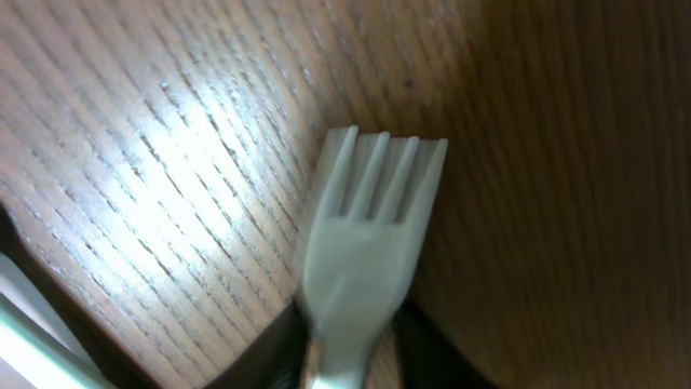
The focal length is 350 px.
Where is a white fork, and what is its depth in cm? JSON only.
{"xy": [373, 211], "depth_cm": 7.6}
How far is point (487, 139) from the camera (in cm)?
7.4
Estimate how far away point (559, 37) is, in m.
0.065
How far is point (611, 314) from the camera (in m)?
0.095
